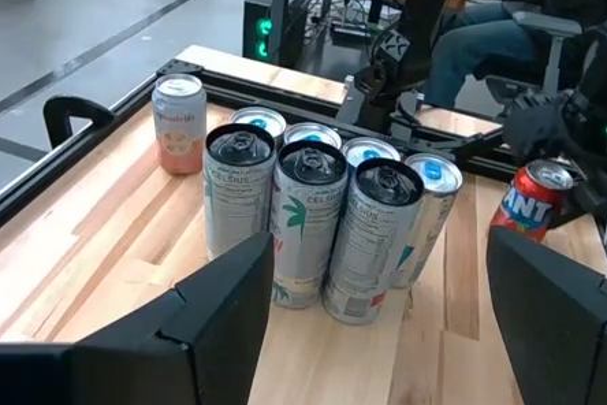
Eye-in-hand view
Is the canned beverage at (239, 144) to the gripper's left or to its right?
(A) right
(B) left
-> (B)
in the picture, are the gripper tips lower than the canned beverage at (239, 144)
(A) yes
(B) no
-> (A)
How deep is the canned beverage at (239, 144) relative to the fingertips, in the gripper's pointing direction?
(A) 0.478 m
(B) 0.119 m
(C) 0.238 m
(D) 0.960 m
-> (C)
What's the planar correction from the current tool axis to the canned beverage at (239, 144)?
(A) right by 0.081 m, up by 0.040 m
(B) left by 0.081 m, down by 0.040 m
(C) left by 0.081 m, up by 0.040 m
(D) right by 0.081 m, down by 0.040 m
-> (B)
